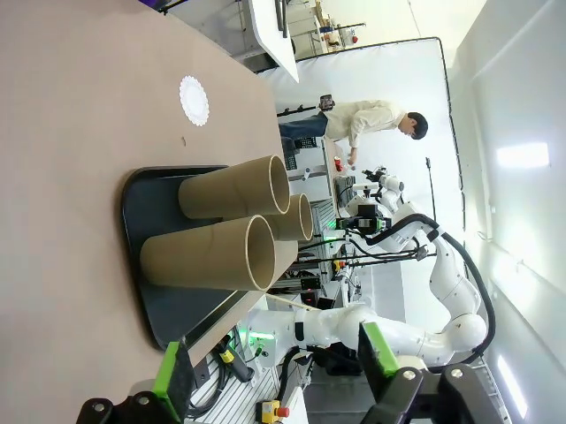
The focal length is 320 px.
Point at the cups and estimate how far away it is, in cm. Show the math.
Position in the image: (216, 193)
Opposite edges: (177, 194), (288, 183)
Apparent span = √((288 − 177)² + (194 − 183)²) = 112 px
True span ≈ 16.9 cm
Depth = focal length × true span ÷ apparent span = 320 × 16.9 ÷ 112 = 48.3 cm
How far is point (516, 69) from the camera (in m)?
2.275
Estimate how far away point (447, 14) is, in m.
3.062
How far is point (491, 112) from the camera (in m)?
2.967
